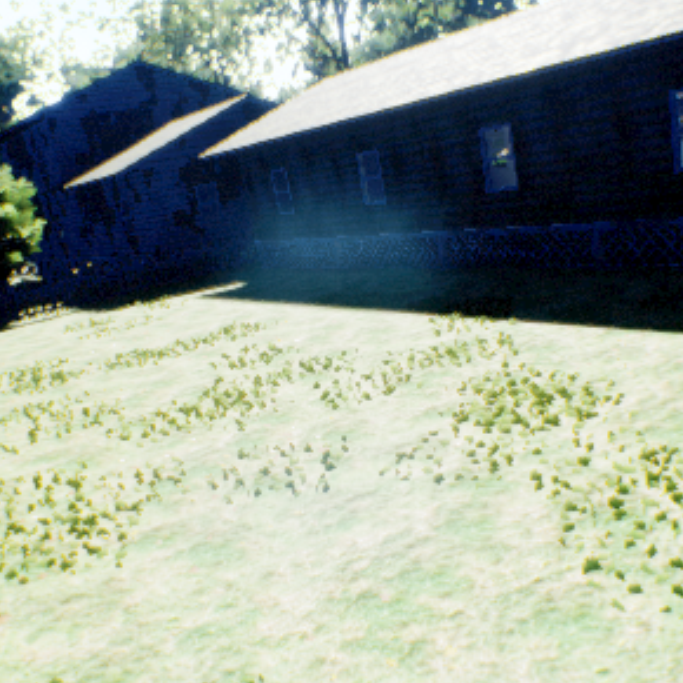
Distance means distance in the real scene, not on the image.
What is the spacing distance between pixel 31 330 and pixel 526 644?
21916 mm

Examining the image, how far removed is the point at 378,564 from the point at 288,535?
1135mm

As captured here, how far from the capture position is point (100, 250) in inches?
1417

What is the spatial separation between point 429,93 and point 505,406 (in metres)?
11.4

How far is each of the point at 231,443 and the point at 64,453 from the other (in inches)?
107

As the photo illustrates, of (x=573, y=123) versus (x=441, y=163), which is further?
(x=441, y=163)

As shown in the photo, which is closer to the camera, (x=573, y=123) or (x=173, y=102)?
(x=573, y=123)

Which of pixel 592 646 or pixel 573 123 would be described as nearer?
pixel 592 646

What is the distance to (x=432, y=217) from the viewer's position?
21079mm

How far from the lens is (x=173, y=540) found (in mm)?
7501

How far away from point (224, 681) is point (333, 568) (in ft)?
4.94

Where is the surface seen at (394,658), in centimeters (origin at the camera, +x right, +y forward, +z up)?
(36, 515, -218)

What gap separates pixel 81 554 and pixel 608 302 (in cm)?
1043

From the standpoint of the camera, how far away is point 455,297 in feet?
56.0

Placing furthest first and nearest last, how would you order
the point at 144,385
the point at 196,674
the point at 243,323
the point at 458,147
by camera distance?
the point at 458,147 > the point at 243,323 > the point at 144,385 > the point at 196,674

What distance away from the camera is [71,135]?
37613 mm

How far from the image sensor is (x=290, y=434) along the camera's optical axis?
9.98 m

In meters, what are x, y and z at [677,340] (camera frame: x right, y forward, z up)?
(4.90, 11.11, 0.01)

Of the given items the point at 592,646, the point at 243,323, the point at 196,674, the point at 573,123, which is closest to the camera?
the point at 592,646

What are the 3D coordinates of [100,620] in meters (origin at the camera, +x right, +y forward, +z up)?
(-2.04, 6.26, -2.35)

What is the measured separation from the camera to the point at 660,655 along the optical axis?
15.5 ft

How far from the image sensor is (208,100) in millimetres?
41846

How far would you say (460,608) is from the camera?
557 centimetres
